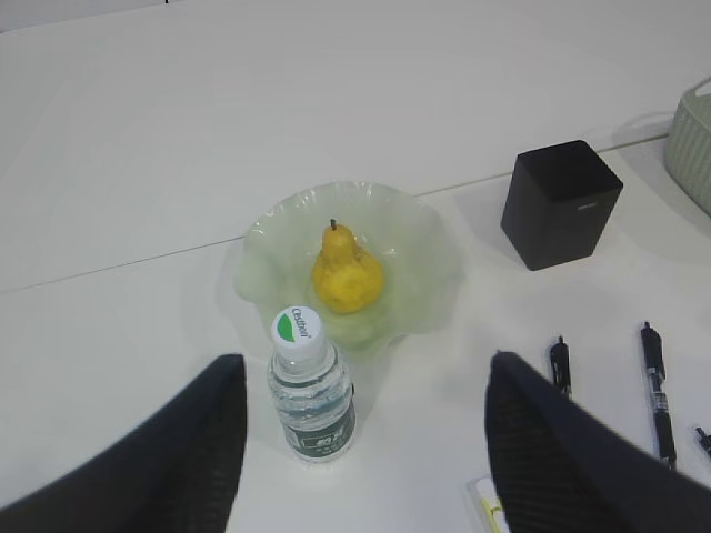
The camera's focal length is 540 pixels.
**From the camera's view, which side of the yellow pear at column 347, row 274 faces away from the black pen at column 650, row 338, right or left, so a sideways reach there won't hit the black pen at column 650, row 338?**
Left

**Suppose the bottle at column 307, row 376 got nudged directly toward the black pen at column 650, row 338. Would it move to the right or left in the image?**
Right

